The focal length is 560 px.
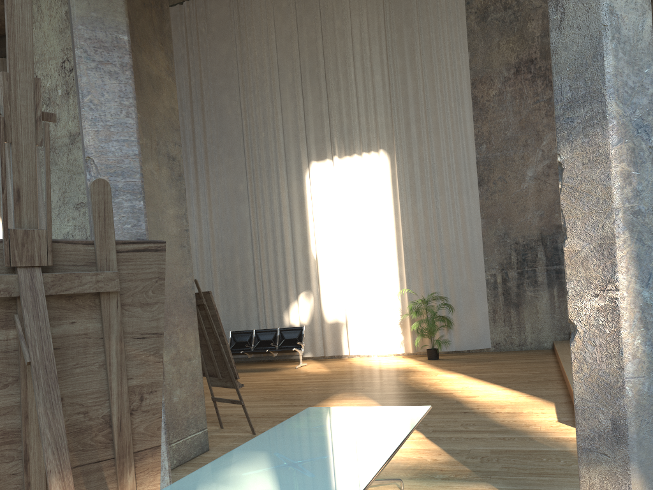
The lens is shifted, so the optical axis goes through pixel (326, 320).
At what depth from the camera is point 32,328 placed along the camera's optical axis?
1.19 metres

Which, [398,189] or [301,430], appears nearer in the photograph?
[301,430]

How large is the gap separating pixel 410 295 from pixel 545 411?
20.5ft

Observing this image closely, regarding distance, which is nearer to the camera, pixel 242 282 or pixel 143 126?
pixel 143 126

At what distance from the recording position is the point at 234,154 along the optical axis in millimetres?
13110

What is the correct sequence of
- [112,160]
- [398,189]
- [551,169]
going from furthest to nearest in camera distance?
[398,189], [551,169], [112,160]

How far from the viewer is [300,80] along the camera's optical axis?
12.5m

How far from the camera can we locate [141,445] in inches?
59.6

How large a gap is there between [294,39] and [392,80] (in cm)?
251

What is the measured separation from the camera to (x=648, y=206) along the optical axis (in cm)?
254

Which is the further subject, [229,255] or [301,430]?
[229,255]

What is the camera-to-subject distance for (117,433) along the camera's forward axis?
4.74ft

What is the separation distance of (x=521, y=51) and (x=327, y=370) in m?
7.32

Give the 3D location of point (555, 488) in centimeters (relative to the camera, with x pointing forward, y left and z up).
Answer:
(366, -150, -109)

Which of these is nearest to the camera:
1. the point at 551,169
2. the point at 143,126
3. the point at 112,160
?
the point at 112,160

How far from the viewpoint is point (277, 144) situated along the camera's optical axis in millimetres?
12686

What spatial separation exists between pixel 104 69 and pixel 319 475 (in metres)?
2.73

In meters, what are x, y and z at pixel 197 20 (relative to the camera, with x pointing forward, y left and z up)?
(13.24, 3.05, 7.08)

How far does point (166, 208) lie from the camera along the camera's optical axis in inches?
197

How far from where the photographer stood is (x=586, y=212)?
8.55 feet

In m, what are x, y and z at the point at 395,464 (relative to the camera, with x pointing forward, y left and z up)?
(4.47, -0.55, -1.14)

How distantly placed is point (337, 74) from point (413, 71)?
1.66 m

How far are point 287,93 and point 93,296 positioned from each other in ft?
40.4
